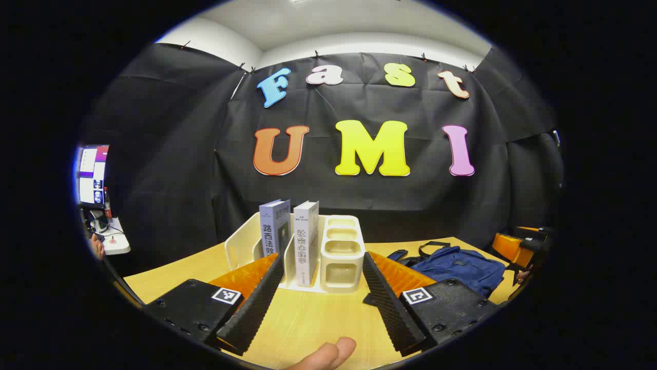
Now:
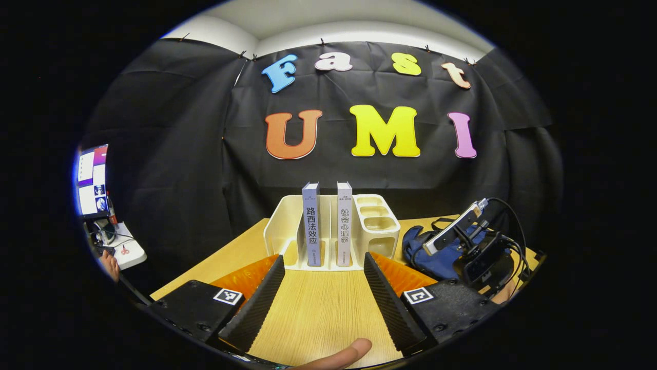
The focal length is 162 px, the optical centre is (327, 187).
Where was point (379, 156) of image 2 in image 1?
[364, 175]
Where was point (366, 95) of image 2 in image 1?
[354, 110]
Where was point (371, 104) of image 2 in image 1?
[358, 119]
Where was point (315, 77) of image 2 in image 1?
[306, 92]
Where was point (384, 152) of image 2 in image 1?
[369, 171]
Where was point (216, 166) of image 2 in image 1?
[207, 177]
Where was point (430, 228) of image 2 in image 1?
[416, 252]
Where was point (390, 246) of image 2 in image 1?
[354, 272]
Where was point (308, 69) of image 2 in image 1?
[300, 83]
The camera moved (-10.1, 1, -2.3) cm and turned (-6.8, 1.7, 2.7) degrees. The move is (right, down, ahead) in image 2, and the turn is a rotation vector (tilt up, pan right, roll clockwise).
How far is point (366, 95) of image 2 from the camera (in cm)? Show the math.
In image 1: (354, 110)
Lens distortion: too large to triangulate
Estimated depth ≈ 67.1 cm
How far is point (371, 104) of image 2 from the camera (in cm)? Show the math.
In image 1: (358, 119)
Lens distortion: too large to triangulate
Estimated depth ≈ 67.4 cm
